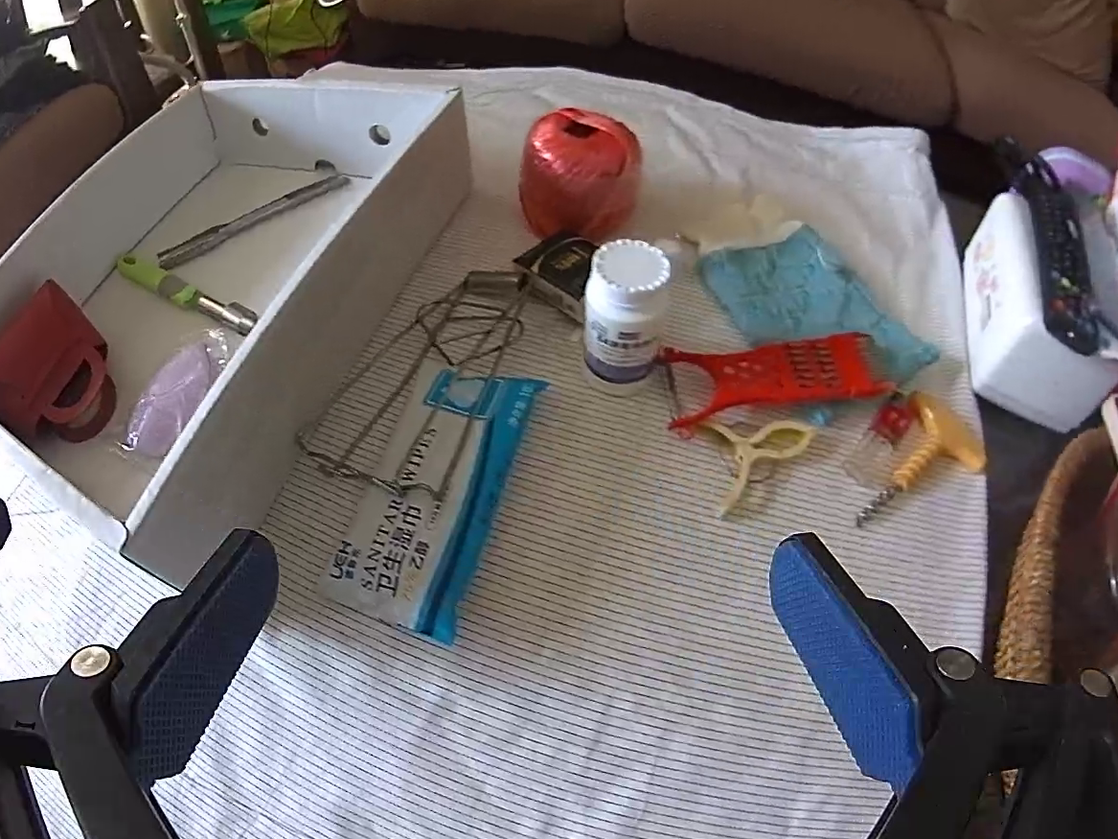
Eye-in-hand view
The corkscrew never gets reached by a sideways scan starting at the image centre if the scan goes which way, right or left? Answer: Left.
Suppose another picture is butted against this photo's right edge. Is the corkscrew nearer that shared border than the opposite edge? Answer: Yes.
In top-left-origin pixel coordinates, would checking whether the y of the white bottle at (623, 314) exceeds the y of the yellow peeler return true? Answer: No.
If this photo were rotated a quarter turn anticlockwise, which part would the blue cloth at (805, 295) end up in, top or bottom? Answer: Top.
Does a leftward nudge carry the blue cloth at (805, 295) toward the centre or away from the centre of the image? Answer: Toward the centre.
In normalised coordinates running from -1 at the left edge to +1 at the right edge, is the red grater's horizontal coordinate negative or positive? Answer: Positive.
